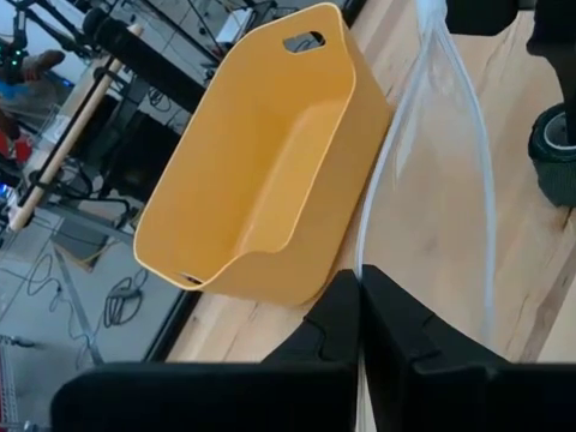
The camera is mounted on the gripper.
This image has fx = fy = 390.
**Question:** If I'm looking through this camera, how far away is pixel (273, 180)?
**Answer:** about 482 millimetres

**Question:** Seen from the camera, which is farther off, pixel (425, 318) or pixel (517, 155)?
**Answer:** pixel (517, 155)

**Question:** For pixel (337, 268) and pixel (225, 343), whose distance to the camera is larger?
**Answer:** pixel (225, 343)

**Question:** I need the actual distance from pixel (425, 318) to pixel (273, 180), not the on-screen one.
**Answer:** about 418 millimetres

